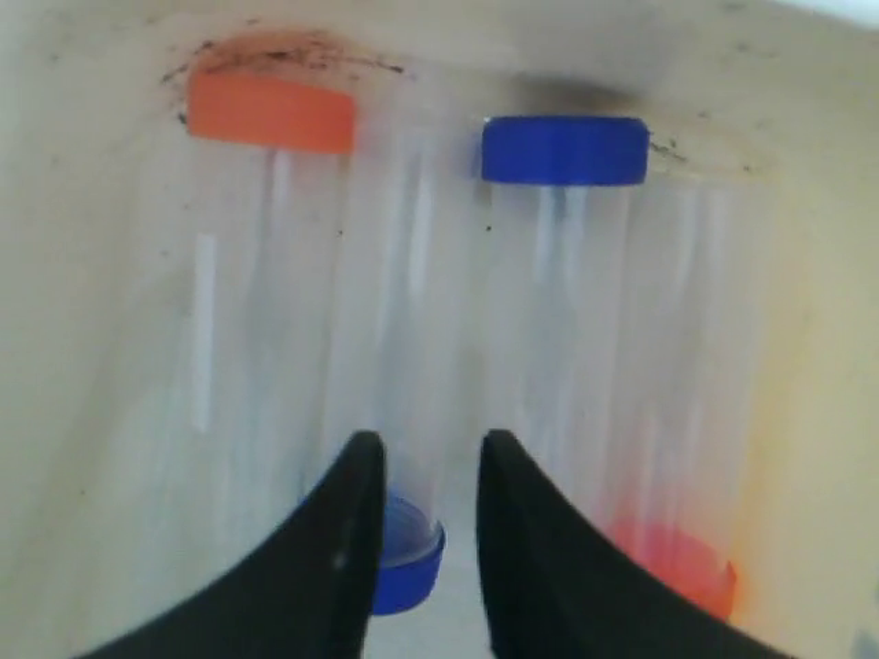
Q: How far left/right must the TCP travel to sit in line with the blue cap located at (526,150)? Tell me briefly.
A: It's 1.9 centimetres right.
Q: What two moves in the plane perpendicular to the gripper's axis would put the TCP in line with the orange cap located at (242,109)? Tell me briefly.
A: Move 3.9 centimetres left and 6.1 centimetres up.
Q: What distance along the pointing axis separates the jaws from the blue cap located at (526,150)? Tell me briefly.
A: The blue cap located at (526,150) is 3.5 centimetres ahead.
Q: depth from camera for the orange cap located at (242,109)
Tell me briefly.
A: That's 13.8 centimetres.
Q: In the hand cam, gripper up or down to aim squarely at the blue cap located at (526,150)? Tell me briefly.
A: Camera frame says up.
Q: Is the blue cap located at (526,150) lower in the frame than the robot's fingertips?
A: No.
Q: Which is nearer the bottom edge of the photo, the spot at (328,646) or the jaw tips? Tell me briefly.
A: The spot at (328,646) is closer to the bottom edge than the jaw tips.
